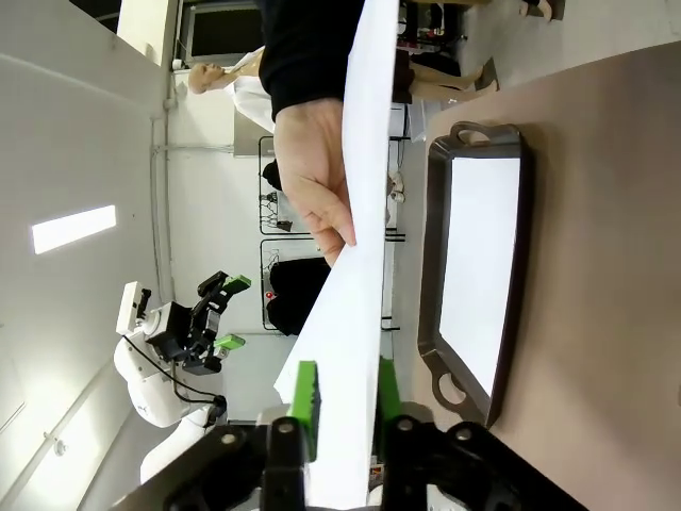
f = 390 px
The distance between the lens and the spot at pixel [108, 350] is 266.9 centimeters.
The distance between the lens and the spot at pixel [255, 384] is 466.5 centimeters.
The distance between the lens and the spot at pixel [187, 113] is 394.9 centimeters.
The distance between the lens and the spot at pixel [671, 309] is 19.6 centimeters.
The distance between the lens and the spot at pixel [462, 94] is 218.1 centimeters.
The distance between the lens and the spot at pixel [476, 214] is 50.9 centimeters.
